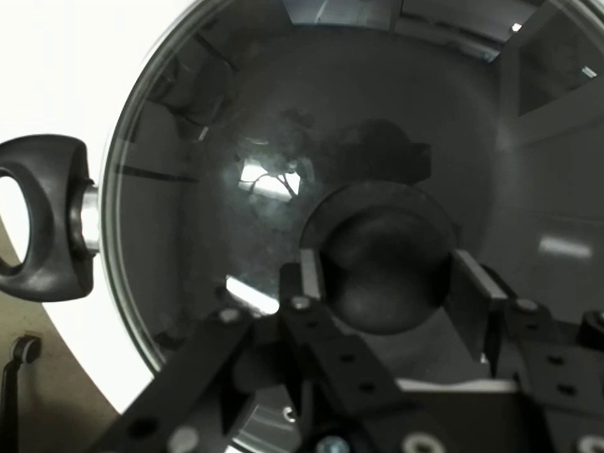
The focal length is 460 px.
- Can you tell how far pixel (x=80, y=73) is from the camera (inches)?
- 12.2in
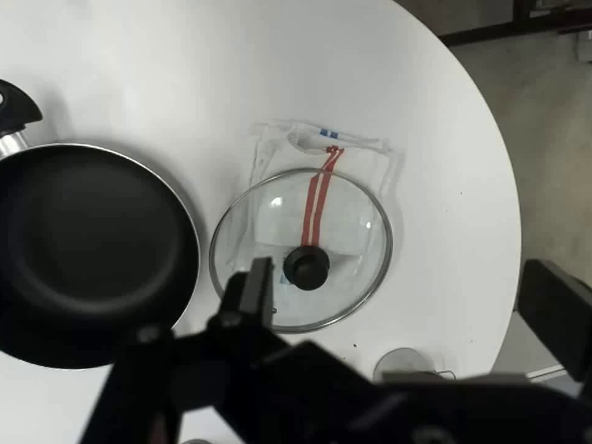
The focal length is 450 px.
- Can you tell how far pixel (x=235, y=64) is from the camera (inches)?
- 21.9in
